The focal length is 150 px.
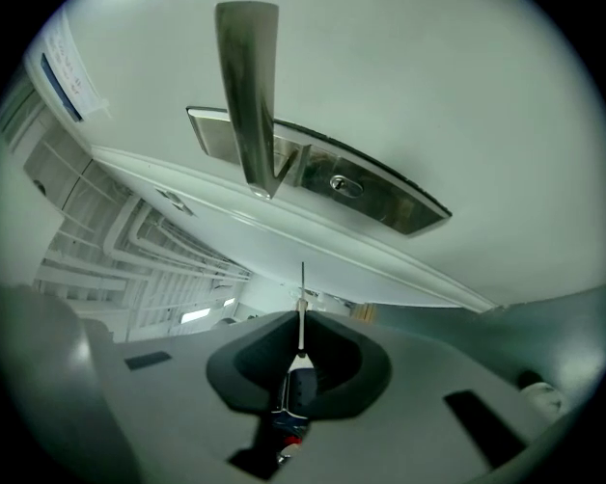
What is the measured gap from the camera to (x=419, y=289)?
359mm

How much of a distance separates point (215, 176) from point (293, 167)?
0.569 feet

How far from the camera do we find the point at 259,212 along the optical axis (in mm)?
276

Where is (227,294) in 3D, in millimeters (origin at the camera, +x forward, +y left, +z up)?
(3651, 2094, -1459)

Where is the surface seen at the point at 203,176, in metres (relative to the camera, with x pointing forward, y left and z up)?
(0.233, 0.191, 0.124)

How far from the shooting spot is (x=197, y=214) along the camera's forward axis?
52.5cm

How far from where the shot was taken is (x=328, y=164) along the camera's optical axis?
0.126 m

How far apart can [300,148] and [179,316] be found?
123.32 inches

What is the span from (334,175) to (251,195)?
0.163 meters

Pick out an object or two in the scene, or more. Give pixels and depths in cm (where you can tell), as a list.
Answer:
- lever handle (247, 91)
- thin key (302, 292)
- lock plate (380, 196): 13.9 cm
- round keyhole (344, 185): 14.4 cm

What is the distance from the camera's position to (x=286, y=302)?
4242 millimetres

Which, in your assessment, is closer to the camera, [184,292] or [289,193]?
[289,193]

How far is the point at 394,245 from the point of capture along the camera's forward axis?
0.774ft

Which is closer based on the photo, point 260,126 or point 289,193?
point 260,126

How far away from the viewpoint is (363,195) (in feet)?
0.481

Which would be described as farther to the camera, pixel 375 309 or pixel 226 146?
pixel 375 309

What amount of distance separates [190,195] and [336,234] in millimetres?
343

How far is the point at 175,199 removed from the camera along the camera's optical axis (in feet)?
1.369
